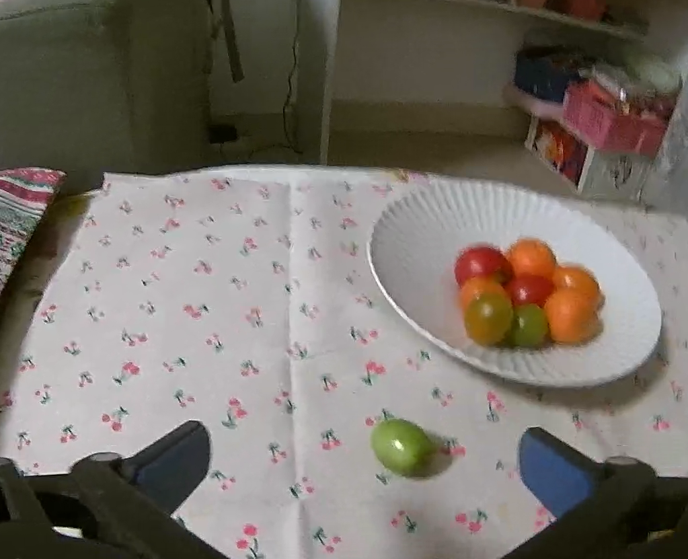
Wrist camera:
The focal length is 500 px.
[request] What is the distance between the camera and the green tomato at pixel (402, 444)?
[reply] approximately 24 cm
[request] From this vantage point, how far off is the spot at pixel (291, 132)?
[reply] approximately 124 cm
[request] the spot at pixel (227, 383) further from lens than the spot at pixel (21, 142)
[reply] no
[request] In the actual world, the spot at pixel (21, 142) is how far from the spot at pixel (500, 305)?
[reply] approximately 44 cm
